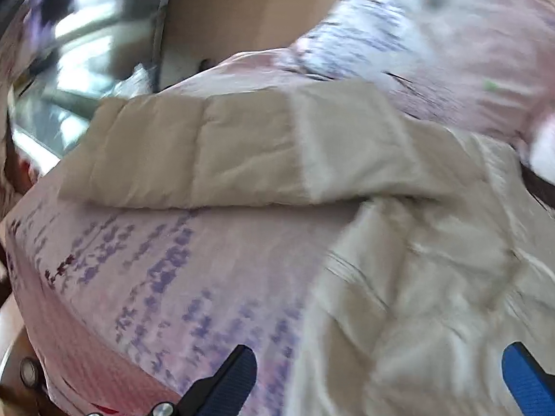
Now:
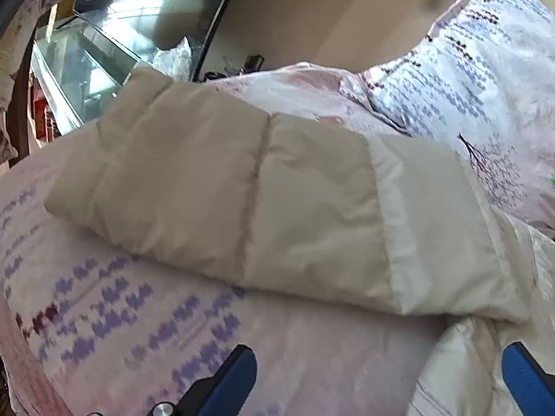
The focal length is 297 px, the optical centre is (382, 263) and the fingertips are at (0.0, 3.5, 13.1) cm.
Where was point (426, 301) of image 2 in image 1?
[331, 187]
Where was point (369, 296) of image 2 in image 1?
[282, 192]
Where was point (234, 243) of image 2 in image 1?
[184, 182]
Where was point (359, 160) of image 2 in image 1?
[277, 108]
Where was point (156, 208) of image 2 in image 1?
[131, 176]
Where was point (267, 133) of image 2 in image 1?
[203, 110]
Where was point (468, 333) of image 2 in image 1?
[375, 206]
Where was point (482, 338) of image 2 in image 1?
[395, 212]
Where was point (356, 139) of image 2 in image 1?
[275, 95]
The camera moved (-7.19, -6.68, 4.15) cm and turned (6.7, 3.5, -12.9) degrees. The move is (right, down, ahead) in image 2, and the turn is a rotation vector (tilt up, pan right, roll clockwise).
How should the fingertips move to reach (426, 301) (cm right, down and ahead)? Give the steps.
Same point in image 1: (331, 187)
Lens distortion: small
With the camera's turn undone = (331, 187) rotated by (-6.7, -3.5, 12.9) degrees = (328, 211)
Parallax in x = 328 - 426 = -98 px
Pixels from centre = 328 - 382 = -54 px
Depth = (focal length * move right - pixels from centre * move ahead) / parallax = (297 * (-7.19) - (-54) * 4.15) / (-98) = (-2135.43 - (-224.1)) / (-98) = -1911.33 / (-98) = 19.5 cm
Right of the camera = (x - centre x) * depth / focal length = (426 - 382) * 19.5 / 297 = 2.9 cm
Down from the camera = (y - centre y) * depth / focal length = (301 - 263) * 19.5 / 297 = 2.5 cm
From the fingertips = (right, down, depth) - fingertips = (2.9, 2.5, 19.5) - (0.0, 3.5, 13.1) = (2.9, -1.0, 6.4) cm
Between the fingers? no
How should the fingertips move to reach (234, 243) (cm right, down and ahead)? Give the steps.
Same point in image 1: (184, 182)
Lens distortion: too large to triangulate
Depth: about 14.6 cm
Right of the camera: about -8.0 cm
Down from the camera: about -1.1 cm
From the fingertips = (right, down, depth) - fingertips = (-8.0, -1.1, 14.6) - (0.0, 3.5, 13.1) = (-8.0, -4.6, 1.5) cm
Between the fingers? no
